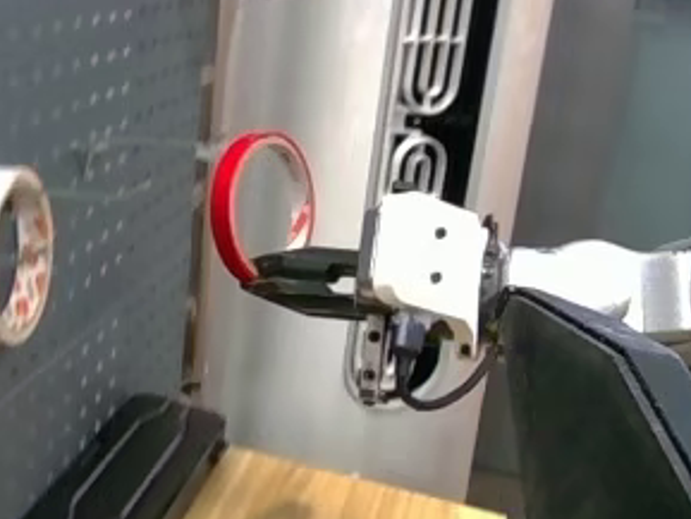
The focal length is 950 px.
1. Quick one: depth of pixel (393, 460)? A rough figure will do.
1073 mm
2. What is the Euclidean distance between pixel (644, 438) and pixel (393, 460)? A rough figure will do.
998 mm
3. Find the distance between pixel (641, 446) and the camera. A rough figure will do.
97 mm
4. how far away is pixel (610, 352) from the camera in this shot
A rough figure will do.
106 mm
